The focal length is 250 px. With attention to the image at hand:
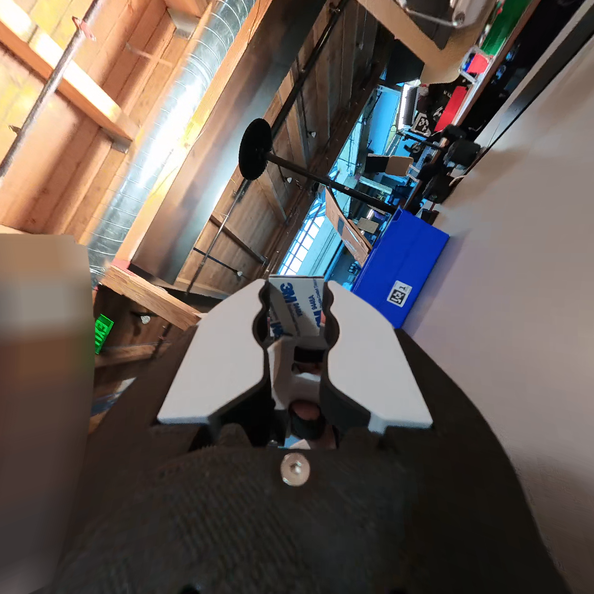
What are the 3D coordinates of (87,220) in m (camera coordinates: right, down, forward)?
(-1.997, -0.730, 2.374)

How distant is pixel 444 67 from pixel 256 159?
5.882ft

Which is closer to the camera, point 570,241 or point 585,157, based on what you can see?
point 570,241

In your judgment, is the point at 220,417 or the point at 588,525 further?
the point at 588,525

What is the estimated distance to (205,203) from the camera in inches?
97.69

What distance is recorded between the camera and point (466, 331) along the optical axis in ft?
0.767

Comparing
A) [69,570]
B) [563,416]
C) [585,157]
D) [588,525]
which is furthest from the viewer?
[585,157]

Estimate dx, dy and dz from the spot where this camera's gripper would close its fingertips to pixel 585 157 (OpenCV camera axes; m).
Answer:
(0.225, -0.101, 0.049)

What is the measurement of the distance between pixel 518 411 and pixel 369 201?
1740mm

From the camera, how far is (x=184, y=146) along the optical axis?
2.441 m

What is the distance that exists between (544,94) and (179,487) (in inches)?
22.50

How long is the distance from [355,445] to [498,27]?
235.0 centimetres

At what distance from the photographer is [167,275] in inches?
96.28

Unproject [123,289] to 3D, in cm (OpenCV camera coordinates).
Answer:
(-156.4, -6.6, 225.2)

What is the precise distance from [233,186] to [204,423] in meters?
4.646

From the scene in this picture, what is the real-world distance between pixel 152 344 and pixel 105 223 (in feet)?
9.696

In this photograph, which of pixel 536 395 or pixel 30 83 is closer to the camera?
pixel 536 395

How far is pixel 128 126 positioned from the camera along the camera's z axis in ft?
6.852

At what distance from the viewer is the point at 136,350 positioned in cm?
389.0

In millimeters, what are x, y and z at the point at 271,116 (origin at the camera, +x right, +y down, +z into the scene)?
(-431, -3042, 4207)

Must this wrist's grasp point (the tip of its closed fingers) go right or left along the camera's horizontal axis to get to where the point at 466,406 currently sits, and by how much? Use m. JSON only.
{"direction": "right", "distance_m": 0.047}

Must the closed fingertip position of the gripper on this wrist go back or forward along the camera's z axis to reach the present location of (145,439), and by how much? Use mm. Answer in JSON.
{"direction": "back", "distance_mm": 87}

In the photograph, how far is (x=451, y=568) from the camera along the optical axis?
39 millimetres

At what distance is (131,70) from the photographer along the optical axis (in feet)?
7.421

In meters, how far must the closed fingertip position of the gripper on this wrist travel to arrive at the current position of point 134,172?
2.405

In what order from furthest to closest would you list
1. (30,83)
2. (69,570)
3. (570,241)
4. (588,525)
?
(30,83), (570,241), (588,525), (69,570)

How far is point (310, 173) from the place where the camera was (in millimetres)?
1766
